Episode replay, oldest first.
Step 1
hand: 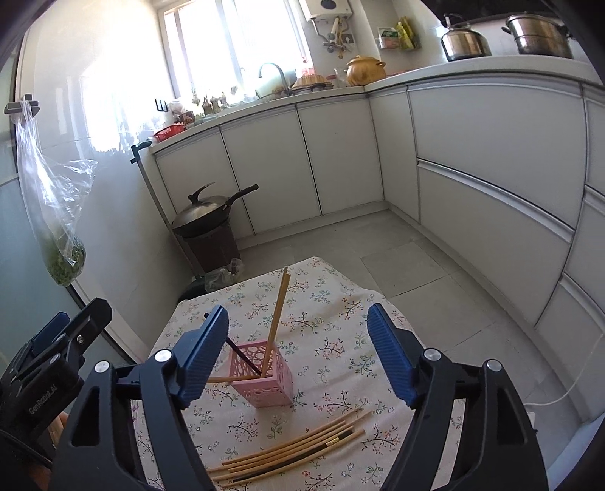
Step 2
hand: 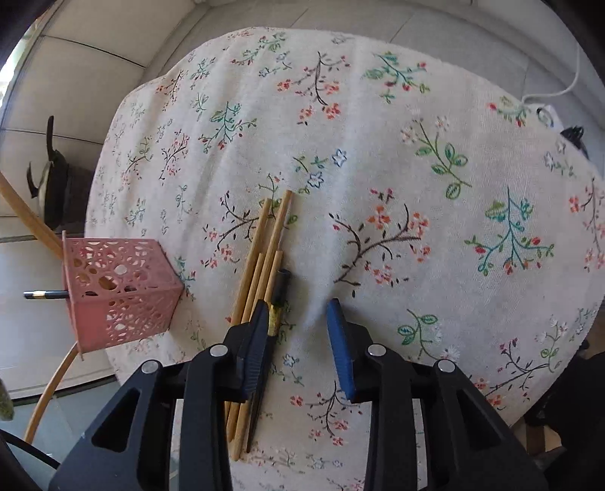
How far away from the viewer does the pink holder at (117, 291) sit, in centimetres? 12.5 centimeters
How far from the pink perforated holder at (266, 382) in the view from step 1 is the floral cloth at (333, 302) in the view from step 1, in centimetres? 25.5 centimeters
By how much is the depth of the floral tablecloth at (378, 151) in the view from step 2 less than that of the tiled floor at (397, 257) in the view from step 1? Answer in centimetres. 88.9 centimeters
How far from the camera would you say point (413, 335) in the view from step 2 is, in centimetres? 10.6 centimeters
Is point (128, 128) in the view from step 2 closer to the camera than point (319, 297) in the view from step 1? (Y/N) Y
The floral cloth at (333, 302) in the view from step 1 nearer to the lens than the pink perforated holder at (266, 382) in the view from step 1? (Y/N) N
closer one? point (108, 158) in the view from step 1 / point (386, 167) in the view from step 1 point (108, 158) in the view from step 1
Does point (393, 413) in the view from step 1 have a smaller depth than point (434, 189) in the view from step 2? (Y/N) N
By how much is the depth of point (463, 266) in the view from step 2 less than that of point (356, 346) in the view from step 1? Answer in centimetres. 29.7 centimeters
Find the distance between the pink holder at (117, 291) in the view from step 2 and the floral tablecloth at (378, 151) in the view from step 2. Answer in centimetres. 18.8 centimeters
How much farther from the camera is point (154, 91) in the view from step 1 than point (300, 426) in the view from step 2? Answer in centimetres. 92.1 centimeters
